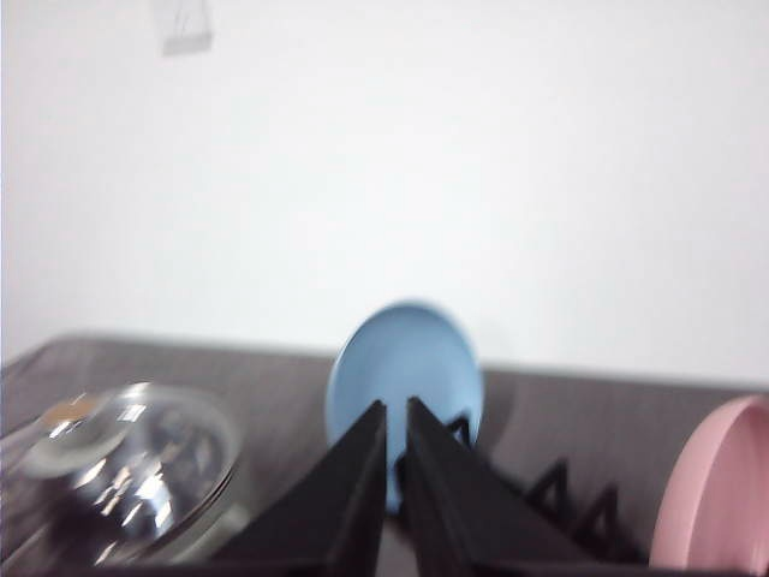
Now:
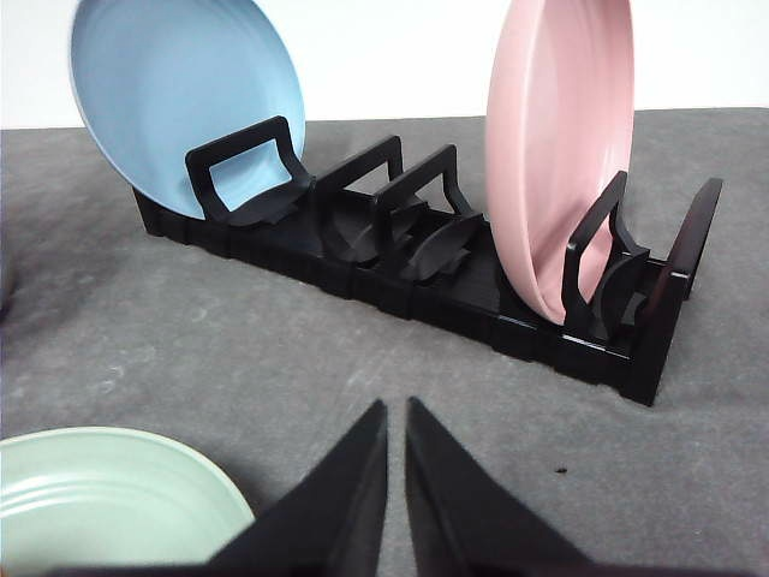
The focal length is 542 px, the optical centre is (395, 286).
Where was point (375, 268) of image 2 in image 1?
out of view
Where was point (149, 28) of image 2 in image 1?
[378, 355]
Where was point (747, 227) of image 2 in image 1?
out of view
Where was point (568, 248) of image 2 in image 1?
out of view
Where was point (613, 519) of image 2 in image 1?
out of view
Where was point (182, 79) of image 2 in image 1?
[395, 387]
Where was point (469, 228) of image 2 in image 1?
[629, 562]
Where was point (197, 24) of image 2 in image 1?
[409, 343]
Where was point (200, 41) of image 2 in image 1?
[410, 355]
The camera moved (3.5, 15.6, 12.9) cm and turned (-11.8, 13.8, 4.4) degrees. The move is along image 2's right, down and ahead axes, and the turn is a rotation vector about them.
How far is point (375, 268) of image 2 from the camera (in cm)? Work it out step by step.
Match in image 1: out of view, so can't triangulate
Depth ≈ 35.7 cm
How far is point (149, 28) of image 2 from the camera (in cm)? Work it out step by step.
Match in image 1: (378, 355)
Lens distortion: small
Without the rotation = (378, 355) rotated by (11.8, -13.8, -4.4) degrees = (245, 249)
Parallax in y = 249 - 28 = 221 px
Pixels from centre = 249 - 286 = -37 px
Depth = (focal length · move down - pixels from centre · move ahead) / parallax = (542 · 15.6 - (-37) · 12.9) / 221 = (8455.2 - (-477.3)) / 221 = 8932.5 / 221 = 40.4 cm
